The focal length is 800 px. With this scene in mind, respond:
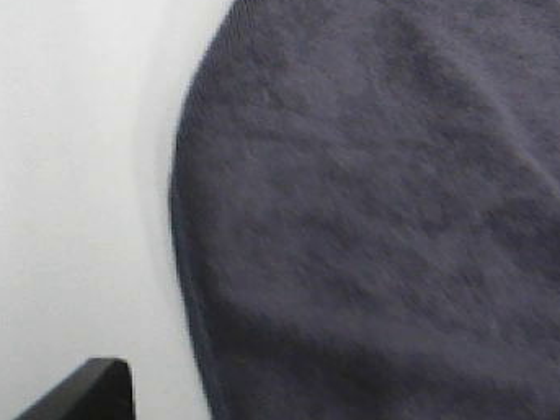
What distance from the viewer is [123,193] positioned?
0.840 ft

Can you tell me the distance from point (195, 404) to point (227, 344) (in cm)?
1.9

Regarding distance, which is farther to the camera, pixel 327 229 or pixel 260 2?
pixel 260 2

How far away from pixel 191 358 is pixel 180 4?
0.132m

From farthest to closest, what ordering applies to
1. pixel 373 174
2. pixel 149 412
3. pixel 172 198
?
pixel 373 174 → pixel 172 198 → pixel 149 412

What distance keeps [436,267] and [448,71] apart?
8.9cm

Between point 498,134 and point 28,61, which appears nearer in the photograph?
point 28,61

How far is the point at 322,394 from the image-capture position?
0.787 ft

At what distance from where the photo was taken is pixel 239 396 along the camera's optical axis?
9.24 inches

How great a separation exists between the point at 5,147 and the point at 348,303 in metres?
0.115

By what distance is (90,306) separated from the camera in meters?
0.237

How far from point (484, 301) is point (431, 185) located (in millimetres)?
46

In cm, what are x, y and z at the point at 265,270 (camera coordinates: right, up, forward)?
(-0.4, -1.9, 25.2)

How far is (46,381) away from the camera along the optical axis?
0.225 m

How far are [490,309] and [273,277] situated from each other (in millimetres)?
77

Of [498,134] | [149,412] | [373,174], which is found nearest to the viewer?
[149,412]

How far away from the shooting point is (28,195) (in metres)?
0.247

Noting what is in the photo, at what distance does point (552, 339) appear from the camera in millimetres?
271

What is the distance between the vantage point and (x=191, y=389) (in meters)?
0.234

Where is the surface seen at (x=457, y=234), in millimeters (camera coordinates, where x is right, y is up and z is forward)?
(63, -9, 281)

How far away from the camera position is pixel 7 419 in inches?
8.59

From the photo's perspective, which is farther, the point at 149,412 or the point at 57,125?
the point at 57,125

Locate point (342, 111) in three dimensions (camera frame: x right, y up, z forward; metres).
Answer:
(0.023, 0.036, 0.294)
